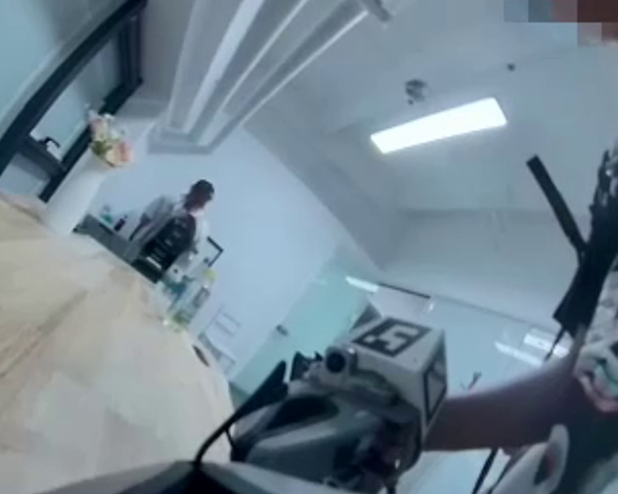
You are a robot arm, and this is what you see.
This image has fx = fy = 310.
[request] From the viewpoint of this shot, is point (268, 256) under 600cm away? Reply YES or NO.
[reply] YES
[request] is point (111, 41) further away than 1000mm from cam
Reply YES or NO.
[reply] YES
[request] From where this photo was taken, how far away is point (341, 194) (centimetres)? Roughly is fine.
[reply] Approximately 462cm.
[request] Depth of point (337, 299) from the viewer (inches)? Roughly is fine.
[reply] Roughly 178in.
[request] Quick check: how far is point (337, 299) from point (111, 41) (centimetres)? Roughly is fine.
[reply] It comes to 394cm.
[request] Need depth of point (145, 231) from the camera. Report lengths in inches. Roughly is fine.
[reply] Roughly 82in.
